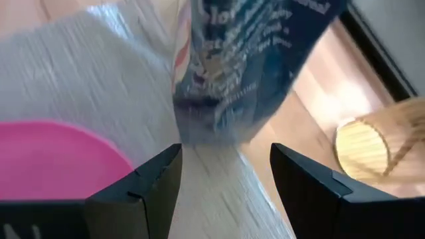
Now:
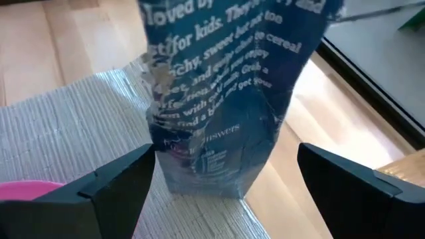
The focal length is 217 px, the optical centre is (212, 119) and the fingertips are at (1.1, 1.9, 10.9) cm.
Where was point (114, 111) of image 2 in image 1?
[111, 52]
